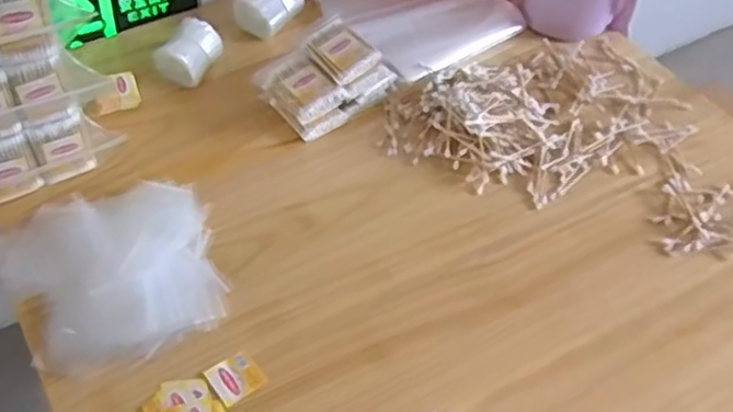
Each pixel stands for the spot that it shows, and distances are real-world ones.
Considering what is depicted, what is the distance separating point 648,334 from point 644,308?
0.085ft

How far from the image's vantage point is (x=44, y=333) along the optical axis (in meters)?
0.612

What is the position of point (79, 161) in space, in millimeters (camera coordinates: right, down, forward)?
(-297, -46, 733)

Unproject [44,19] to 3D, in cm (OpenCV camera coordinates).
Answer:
(-28.0, -16.3, 61.4)

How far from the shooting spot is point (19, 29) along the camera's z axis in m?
0.605

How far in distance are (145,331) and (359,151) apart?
302 mm

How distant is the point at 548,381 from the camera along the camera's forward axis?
65.3cm

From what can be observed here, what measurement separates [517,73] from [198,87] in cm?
35.5

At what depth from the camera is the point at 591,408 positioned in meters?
0.638

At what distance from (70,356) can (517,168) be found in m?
0.475

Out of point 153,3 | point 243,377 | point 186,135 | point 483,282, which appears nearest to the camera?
point 243,377

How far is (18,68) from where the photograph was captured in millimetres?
628

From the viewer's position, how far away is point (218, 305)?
64.9 centimetres

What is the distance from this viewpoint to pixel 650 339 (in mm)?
681

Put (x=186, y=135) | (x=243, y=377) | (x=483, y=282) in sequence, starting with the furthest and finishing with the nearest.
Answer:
(x=186, y=135), (x=483, y=282), (x=243, y=377)

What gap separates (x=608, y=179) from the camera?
2.623 feet

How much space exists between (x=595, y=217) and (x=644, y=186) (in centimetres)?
7.1

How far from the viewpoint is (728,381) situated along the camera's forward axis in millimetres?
660

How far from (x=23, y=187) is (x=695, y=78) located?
5.145ft

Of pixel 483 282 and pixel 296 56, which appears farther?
pixel 296 56

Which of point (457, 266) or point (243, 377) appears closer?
point (243, 377)

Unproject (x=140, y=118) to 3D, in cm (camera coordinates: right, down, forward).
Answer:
(-25.3, -9.8, 80.3)
